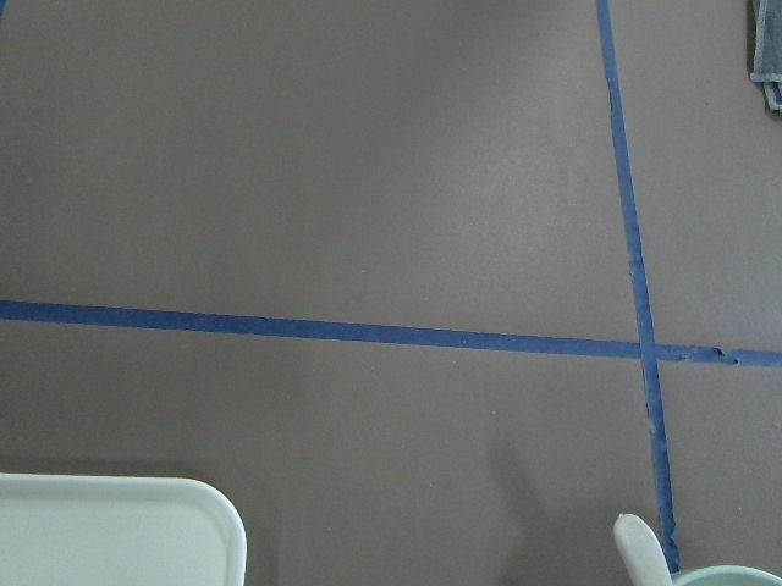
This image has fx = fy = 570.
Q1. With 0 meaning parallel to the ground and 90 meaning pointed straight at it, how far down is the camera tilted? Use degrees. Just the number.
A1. 70

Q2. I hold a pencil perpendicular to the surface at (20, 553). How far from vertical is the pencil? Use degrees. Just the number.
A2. 1

